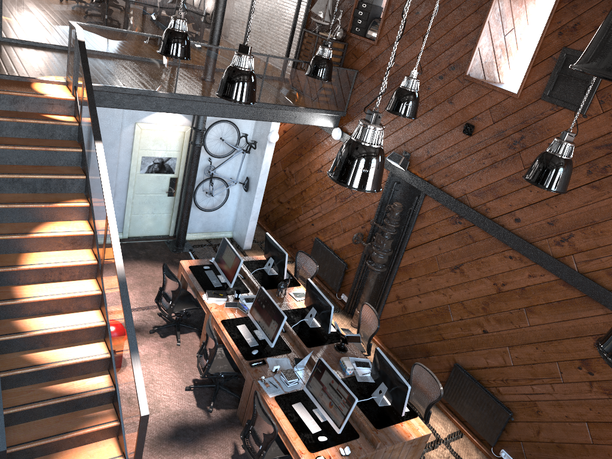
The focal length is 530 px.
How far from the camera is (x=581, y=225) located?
6.07 meters

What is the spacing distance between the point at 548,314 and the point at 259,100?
5.16 meters

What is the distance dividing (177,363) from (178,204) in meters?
3.70

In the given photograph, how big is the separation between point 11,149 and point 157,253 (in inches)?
166

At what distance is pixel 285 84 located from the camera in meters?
8.46

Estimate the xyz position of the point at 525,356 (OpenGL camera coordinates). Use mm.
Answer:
(2784, -1610, -6719)

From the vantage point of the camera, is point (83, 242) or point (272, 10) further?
point (272, 10)

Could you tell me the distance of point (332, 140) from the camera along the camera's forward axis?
972cm

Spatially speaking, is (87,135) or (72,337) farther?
(87,135)

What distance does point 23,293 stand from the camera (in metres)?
5.40

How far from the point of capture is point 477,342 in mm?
7302

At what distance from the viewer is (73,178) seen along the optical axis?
19.9ft

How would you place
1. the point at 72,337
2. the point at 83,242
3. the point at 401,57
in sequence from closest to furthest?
the point at 72,337
the point at 83,242
the point at 401,57

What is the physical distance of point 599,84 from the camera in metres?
5.84

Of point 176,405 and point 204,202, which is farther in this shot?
point 204,202

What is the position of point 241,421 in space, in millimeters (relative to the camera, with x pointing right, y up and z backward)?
(-803, -2393, -6621)

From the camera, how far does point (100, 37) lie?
669 cm

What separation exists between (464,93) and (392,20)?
1947mm

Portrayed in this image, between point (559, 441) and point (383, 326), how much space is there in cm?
315

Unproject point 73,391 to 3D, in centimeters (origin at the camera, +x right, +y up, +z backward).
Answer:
(-232, -162, -531)

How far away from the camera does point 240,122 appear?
9913 mm

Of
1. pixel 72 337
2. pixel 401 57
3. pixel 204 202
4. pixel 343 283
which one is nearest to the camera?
pixel 72 337

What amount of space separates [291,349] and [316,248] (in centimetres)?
337
